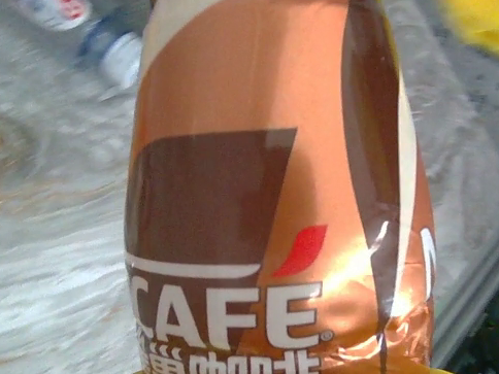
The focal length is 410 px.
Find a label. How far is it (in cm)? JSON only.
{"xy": [56, 12], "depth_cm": 22.9}
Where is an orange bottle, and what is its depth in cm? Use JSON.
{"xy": [279, 247], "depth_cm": 5.7}
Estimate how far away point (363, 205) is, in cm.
6.0
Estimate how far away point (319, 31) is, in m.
0.06
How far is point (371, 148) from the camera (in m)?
0.06
